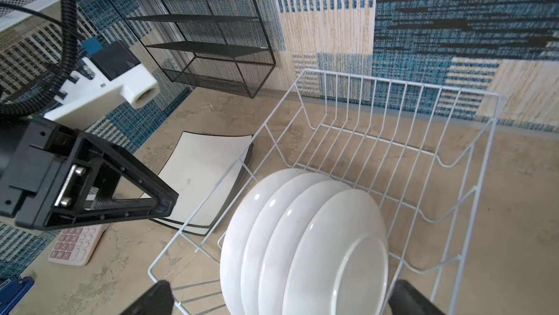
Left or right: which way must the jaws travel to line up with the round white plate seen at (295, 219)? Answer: right
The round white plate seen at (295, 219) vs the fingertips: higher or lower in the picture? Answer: higher
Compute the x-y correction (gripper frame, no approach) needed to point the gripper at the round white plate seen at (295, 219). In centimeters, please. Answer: 1.6 cm to the right and 5.9 cm down
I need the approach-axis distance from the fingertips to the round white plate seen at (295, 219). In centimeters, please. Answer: 12.0 cm
